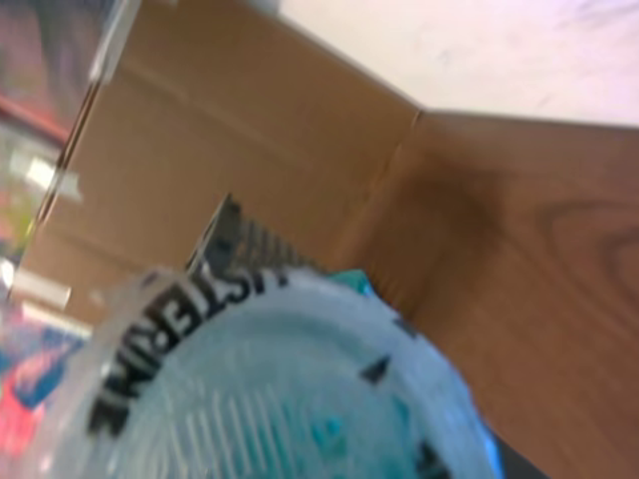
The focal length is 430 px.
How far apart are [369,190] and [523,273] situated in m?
0.55

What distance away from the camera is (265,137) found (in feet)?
2.95

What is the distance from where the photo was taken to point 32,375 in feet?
3.39

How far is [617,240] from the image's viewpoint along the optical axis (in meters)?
0.36

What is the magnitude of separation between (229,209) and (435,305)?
30.1 centimetres

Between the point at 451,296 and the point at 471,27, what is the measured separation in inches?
11.27

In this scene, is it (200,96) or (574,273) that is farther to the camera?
(200,96)

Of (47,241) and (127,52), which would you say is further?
(47,241)

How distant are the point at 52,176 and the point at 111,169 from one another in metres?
0.13

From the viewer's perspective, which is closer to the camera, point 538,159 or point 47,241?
point 538,159

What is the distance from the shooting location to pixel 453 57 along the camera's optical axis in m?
0.51

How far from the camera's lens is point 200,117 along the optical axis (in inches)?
34.43

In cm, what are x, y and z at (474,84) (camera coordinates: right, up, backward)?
(19.7, 19.8, -56.2)

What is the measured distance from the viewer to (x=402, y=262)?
26.43 inches

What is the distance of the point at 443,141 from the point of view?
749mm

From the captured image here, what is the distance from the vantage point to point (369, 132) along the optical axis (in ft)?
3.00

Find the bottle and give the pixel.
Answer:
(269, 386)

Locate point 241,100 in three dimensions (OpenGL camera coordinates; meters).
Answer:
(-0.160, 0.284, -0.871)
